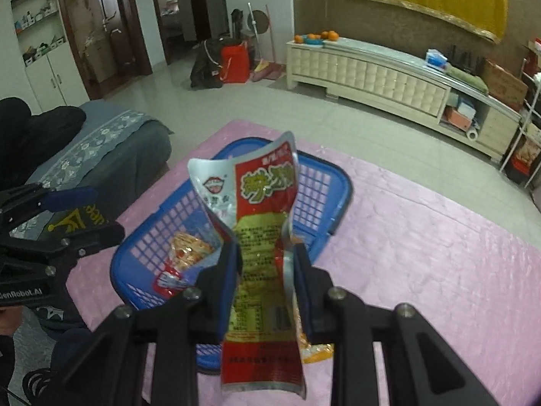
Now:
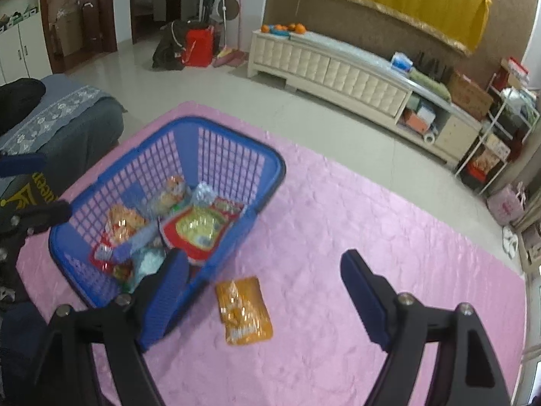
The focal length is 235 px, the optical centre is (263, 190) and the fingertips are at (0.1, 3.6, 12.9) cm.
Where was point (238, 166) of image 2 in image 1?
[302, 186]
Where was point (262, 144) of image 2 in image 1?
[325, 161]
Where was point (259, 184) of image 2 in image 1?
[325, 203]
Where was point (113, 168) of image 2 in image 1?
[175, 196]
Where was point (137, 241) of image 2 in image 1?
[203, 264]
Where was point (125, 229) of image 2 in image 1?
[190, 256]
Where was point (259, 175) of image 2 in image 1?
[324, 194]
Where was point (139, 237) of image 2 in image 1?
[205, 262]
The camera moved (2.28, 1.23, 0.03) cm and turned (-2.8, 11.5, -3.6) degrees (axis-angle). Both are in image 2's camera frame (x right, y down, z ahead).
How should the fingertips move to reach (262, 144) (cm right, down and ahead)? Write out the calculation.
In image 1: (325, 161)
Lens distortion: too large to triangulate
Estimated depth ≈ 27.3 cm
Right of the camera = (x - centre x) * depth / focal length = (262 - 263) * 27.3 / 235 = -0.1 cm
Down from the camera = (y - centre y) * depth / focal length = (144 - 190) * 27.3 / 235 = -5.3 cm
From the fingertips = (right, down, depth) - fingertips = (-0.1, -5.3, 27.3) - (0.1, 3.6, 12.9) = (-0.2, -8.9, 14.4) cm
Between the fingers? no
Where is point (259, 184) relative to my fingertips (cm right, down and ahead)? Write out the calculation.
In image 1: (325, 203)
Lens distortion: too large to triangulate
Estimated depth ≈ 29.6 cm
Right of the camera = (x - centre x) * depth / focal length = (259 - 263) * 29.6 / 235 = -0.5 cm
Down from the camera = (y - centre y) * depth / focal length = (184 - 190) * 29.6 / 235 = -0.8 cm
From the fingertips = (right, down, depth) - fingertips = (-0.5, -0.8, 29.6) - (0.1, 3.6, 12.9) = (-0.6, -4.4, 16.7) cm
Between the fingers? no
